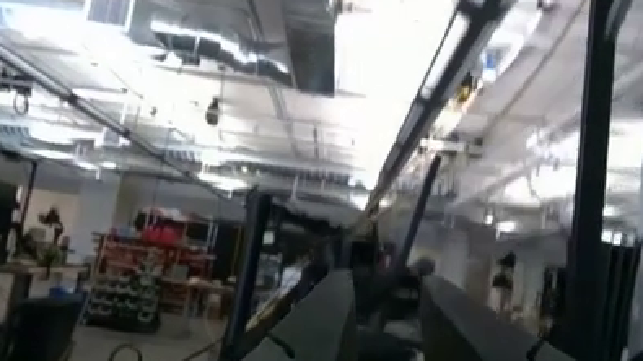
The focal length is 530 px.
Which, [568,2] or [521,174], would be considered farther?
[521,174]

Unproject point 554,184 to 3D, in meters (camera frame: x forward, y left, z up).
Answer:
(4.137, -1.866, -0.033)

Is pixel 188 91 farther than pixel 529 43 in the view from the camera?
Yes

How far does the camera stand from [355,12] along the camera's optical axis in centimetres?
292.3

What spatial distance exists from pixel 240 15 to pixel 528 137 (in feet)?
7.881

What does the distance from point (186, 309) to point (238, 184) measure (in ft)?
4.096

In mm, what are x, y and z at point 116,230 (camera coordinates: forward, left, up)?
(4591, 1760, -431)

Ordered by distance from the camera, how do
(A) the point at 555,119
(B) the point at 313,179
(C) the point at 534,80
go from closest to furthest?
(C) the point at 534,80, (A) the point at 555,119, (B) the point at 313,179

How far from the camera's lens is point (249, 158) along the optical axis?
16.207 feet

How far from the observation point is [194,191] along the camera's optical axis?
4.870 meters

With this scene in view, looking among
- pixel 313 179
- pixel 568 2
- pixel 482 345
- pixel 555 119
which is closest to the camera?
pixel 482 345

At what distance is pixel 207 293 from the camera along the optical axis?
14.105 feet

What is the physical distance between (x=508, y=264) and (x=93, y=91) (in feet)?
12.187

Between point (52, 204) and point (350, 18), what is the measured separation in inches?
125.60

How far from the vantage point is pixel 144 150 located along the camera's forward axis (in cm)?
485.0

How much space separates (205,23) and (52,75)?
1.848 m

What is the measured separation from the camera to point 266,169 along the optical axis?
496.5 cm

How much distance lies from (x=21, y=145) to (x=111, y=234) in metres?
1.242

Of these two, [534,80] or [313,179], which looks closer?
[534,80]

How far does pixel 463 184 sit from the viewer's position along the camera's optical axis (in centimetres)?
437.0

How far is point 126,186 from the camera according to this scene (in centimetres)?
477.4

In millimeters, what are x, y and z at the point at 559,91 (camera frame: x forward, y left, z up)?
(3340, -1529, 569)

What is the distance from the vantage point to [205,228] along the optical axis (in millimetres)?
4520
